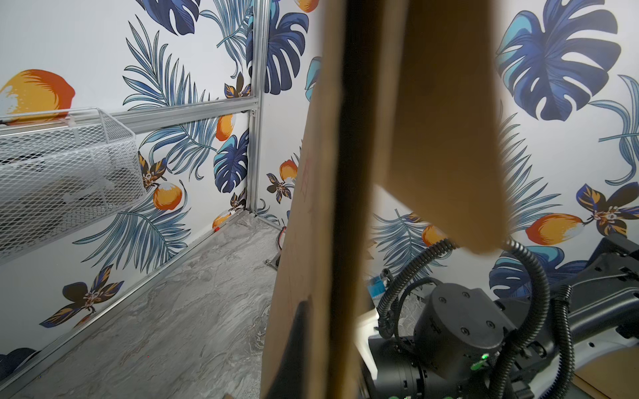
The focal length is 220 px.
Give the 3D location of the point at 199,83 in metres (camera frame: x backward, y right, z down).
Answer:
(-0.552, -0.283, -0.242)

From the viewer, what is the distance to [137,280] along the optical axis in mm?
585

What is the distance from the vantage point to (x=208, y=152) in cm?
66.1

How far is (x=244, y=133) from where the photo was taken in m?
0.783

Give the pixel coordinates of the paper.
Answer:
(311, 207)

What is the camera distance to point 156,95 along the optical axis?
46.9cm

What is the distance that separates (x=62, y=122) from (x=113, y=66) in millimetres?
122

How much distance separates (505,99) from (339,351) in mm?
616

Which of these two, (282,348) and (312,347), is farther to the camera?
(282,348)

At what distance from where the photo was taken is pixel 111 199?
0.333 m

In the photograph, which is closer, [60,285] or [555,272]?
[60,285]

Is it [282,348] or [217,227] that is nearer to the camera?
[282,348]

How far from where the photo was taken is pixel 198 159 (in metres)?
0.634

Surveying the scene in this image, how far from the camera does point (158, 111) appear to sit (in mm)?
455

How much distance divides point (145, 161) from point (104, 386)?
0.402 meters

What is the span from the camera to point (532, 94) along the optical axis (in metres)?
0.457

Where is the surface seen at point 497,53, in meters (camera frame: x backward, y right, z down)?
(-0.457, 0.376, -0.260)

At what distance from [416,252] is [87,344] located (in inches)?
32.41
